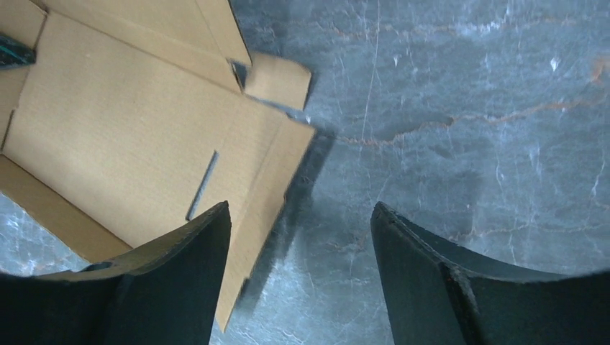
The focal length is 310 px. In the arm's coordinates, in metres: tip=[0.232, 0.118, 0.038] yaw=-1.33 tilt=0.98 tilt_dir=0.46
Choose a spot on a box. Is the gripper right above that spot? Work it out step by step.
Box: pixel (142, 139)
Where the gripper would land: (316, 205)
Gap right in the image ≈ -0.125 m
Gap up in the image ≈ 0.044 m
Image right, in the arm's axes = (cos(yaw), sin(yaw)) = (cos(-1.33), sin(-1.33)) = (0.238, -0.971)
Image up, in the arm's axes = (-sin(yaw), cos(yaw)) = (0.971, 0.238)
Move = gap right · image right + gap up · image up = -0.125 · (0.238, -0.971) + 0.044 · (0.971, 0.238) = (0.013, 0.132) m
New position = tip + move = (0.232, 0.118) + (0.013, 0.132) = (0.245, 0.250) m
Distance to move = √(0.013² + 0.132²) = 0.133 m
Lined up (within 0.02 m)? 0.133 ≥ 0.02, so no
